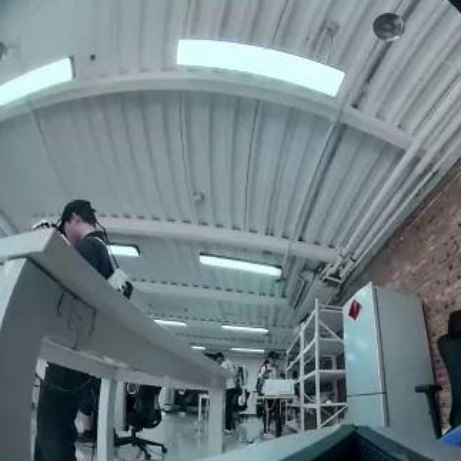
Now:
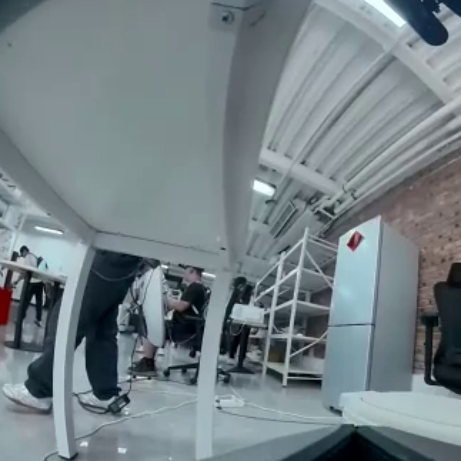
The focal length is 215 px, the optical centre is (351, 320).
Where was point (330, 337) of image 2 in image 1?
[350, 407]
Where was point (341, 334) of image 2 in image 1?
[358, 404]
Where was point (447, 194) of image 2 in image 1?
[435, 238]
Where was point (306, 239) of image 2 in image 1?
[317, 309]
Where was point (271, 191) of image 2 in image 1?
[279, 272]
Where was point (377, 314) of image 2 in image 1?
[386, 381]
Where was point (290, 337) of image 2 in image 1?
[318, 406]
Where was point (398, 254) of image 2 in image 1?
[399, 313]
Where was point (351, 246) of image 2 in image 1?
[352, 315]
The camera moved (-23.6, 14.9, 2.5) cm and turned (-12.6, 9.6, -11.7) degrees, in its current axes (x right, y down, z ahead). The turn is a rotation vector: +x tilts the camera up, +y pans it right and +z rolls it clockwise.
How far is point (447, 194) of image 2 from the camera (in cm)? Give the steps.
Same point in image 1: (435, 238)
Lens distortion: too large to triangulate
Depth by eye ≈ 171.5 cm
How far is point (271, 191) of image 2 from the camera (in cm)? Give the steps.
Same point in image 1: (279, 272)
Lens distortion: too large to triangulate
Depth by eye ≈ 253.0 cm
